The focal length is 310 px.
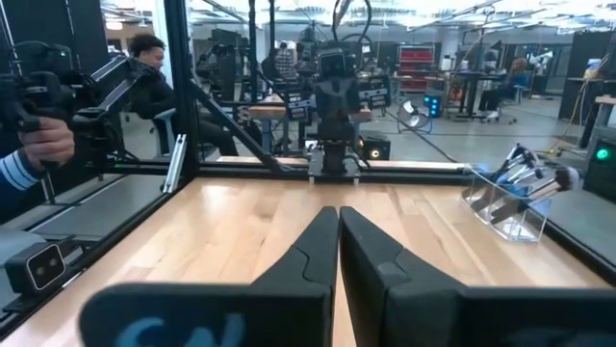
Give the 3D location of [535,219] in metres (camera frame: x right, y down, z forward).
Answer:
(0.372, 0.076, 0.511)

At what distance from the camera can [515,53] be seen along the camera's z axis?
13.543 ft

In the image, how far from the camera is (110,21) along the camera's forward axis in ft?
11.130

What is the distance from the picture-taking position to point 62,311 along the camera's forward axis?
355mm

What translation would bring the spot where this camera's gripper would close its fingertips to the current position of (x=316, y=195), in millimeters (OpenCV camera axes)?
(5, 30, 574)

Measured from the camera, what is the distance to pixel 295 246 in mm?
76

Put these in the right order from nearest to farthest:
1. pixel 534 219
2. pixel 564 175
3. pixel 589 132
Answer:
pixel 564 175 → pixel 534 219 → pixel 589 132

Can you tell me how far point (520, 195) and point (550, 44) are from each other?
4.739 m

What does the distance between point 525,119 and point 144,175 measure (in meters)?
4.818

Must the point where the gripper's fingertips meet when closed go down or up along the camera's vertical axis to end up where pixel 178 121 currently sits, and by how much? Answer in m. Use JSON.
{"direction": "up", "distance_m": 0.135}

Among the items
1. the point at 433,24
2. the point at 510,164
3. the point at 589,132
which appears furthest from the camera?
the point at 433,24

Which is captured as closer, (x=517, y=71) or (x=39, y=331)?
(x=39, y=331)

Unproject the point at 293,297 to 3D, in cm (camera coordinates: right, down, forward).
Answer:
(-0.2, 1.4, 3.5)

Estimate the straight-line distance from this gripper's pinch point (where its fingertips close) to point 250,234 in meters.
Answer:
0.435

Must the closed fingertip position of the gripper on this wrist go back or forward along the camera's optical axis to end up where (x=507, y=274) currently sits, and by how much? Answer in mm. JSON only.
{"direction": "forward", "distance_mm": 324}

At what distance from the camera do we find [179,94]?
2.288ft

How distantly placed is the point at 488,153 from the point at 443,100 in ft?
4.156

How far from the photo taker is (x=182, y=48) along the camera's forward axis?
671 millimetres

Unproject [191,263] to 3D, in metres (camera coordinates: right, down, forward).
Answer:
(-0.167, 0.129, 0.444)

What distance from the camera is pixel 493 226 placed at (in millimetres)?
552

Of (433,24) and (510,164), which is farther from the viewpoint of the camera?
(433,24)

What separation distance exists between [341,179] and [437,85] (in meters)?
4.085

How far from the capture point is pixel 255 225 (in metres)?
0.555

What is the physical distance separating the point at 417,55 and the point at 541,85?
1676 mm

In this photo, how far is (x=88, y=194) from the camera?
2.449m

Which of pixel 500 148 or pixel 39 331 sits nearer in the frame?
pixel 39 331

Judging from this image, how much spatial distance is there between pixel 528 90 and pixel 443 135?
1.421 metres
